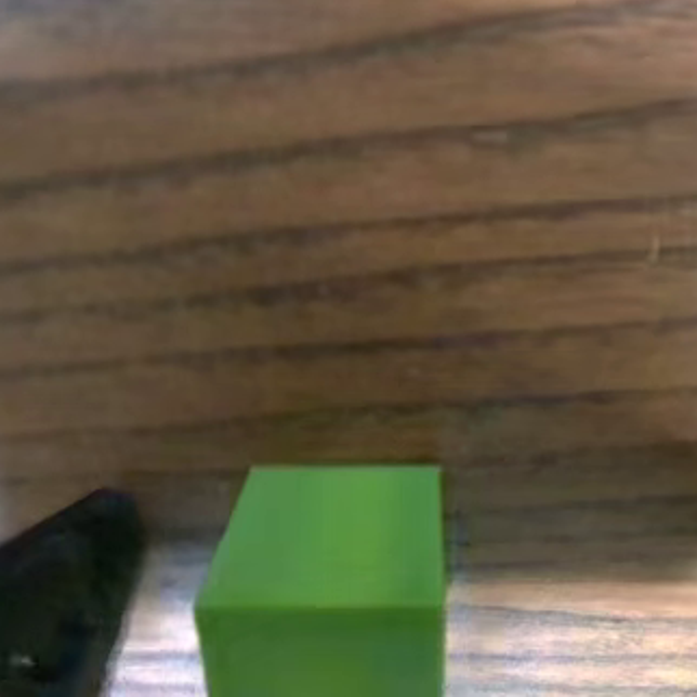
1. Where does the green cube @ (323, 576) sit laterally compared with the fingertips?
The lateral move that lines the hand up with the green cube @ (323, 576) is 1.1 cm left.
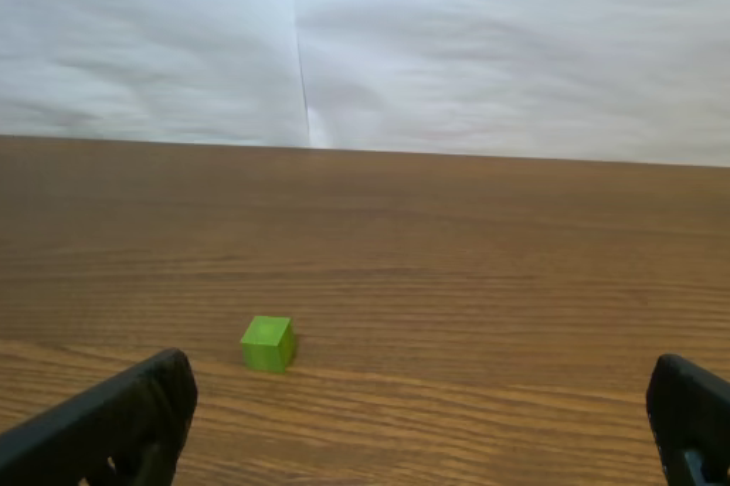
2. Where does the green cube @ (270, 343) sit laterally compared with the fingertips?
The lateral move that lines the hand up with the green cube @ (270, 343) is 10.9 cm left.
